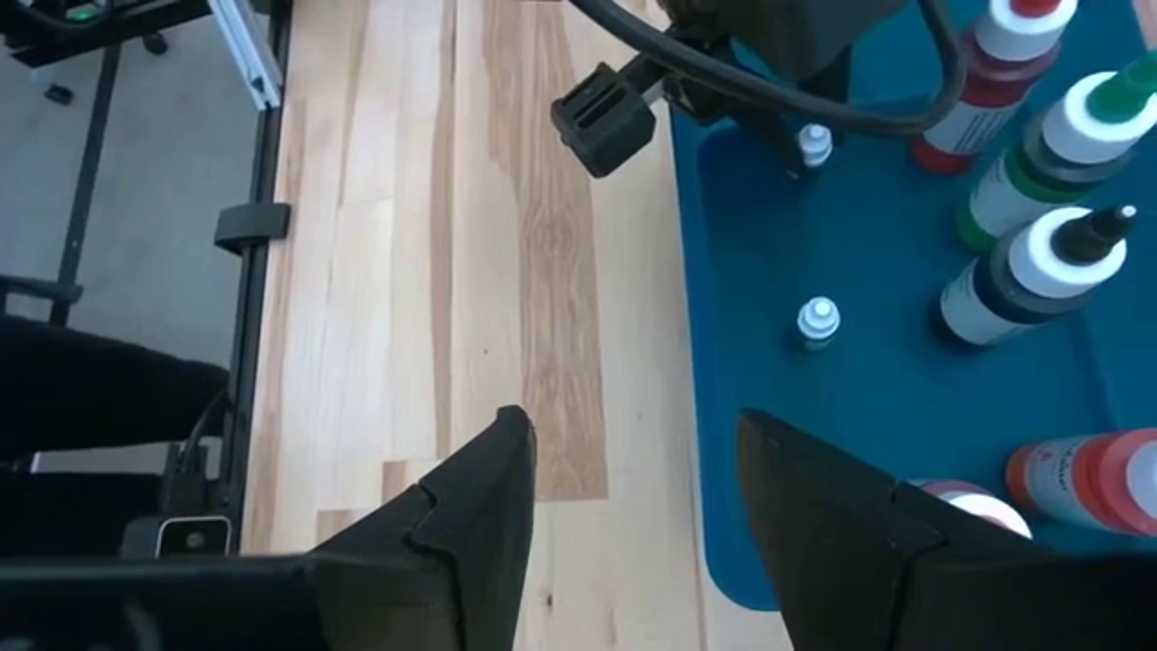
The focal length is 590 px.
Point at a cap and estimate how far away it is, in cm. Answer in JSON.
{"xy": [1087, 235], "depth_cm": 17.6}
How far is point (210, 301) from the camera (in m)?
1.497
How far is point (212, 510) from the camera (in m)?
0.342
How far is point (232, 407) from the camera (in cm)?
38.0
